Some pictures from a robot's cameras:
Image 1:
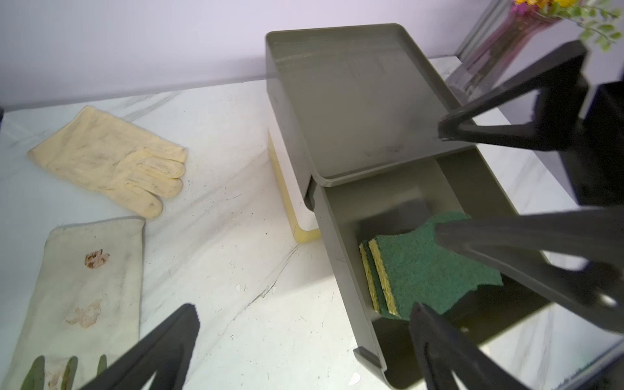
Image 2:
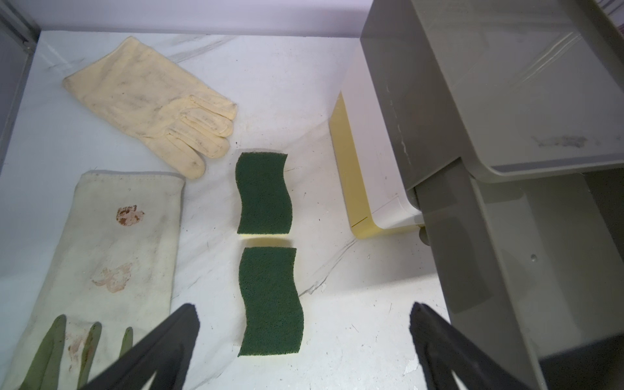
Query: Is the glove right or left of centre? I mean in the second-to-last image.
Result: left
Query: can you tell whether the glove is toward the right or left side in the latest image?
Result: left
